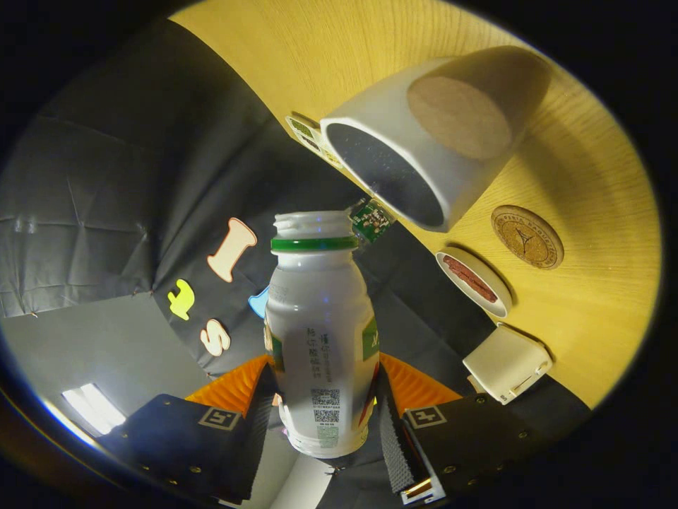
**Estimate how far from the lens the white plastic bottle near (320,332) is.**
0.088 m

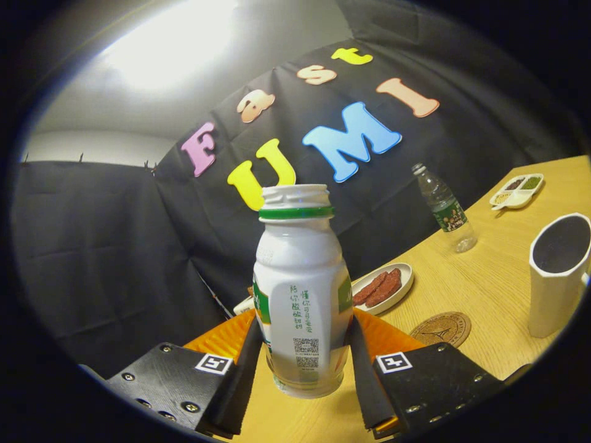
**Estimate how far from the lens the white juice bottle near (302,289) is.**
0.088 m

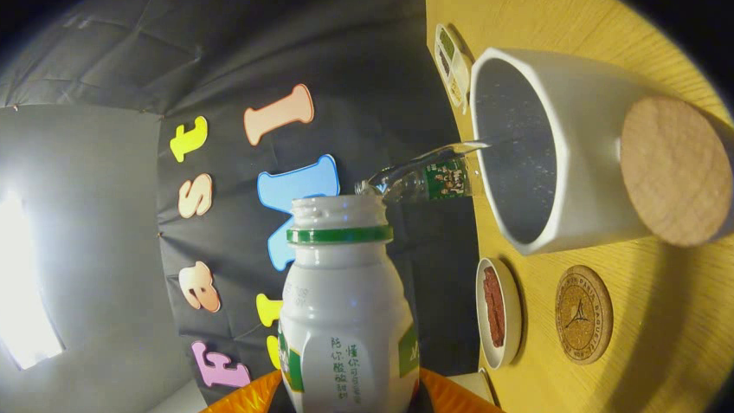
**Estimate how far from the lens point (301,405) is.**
0.080 m

